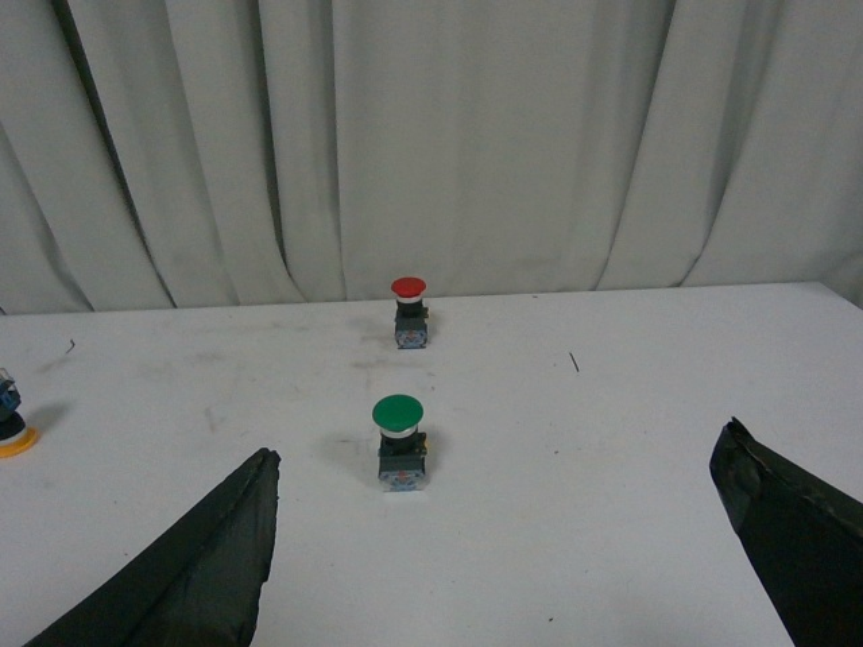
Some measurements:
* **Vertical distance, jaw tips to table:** 266 millimetres.
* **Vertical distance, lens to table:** 338 millimetres.
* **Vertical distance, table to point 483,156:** 190 millimetres.
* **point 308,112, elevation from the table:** 244 millimetres.
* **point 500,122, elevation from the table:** 226 millimetres.
